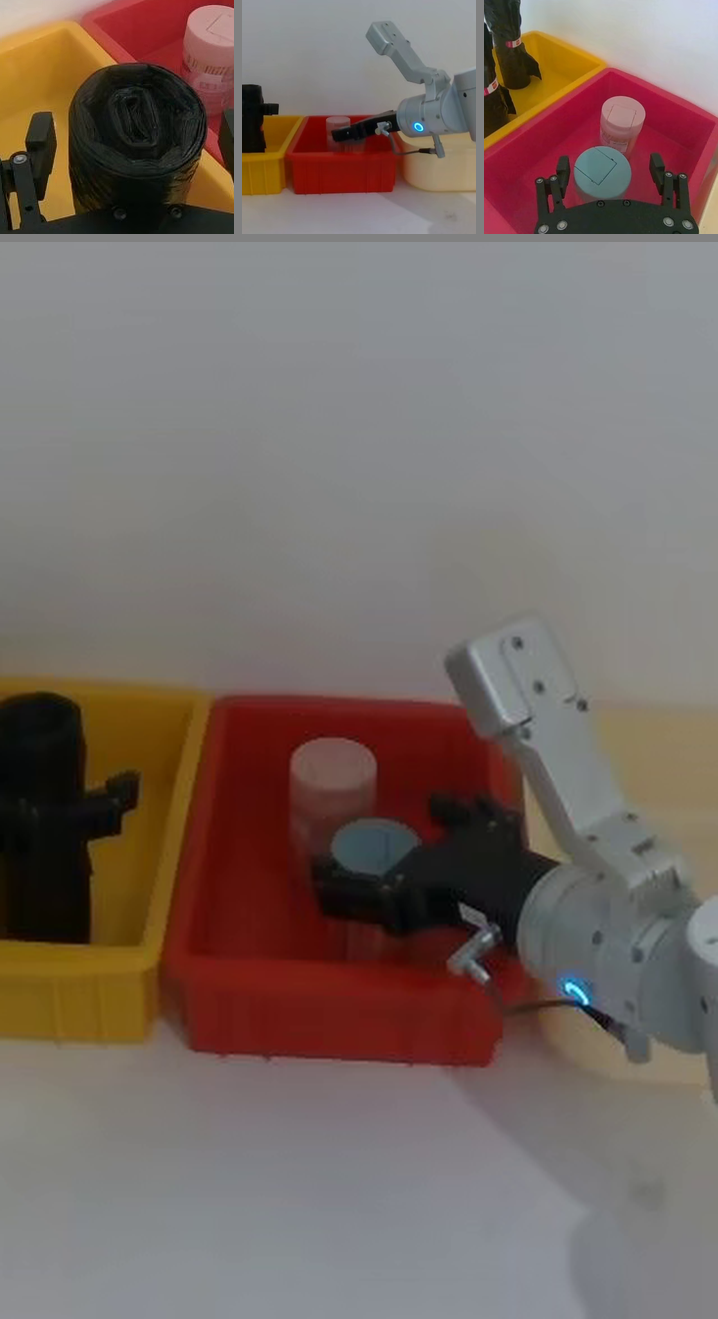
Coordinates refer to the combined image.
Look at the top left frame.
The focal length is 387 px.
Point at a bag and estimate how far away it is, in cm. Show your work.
Pixel: (132, 118)
Edge pixels: (68, 141), (206, 129)
Size in the image = √((206 − 68)² + (141 − 129)²) = 139 px
Real size ≈ 5.1 cm
Distance from the camera = focal length × real size ÷ size in the image = 387 × 5.1 ÷ 139 = 14.2 cm
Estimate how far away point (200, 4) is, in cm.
38.7
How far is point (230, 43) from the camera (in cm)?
27.8
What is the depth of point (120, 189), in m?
0.132
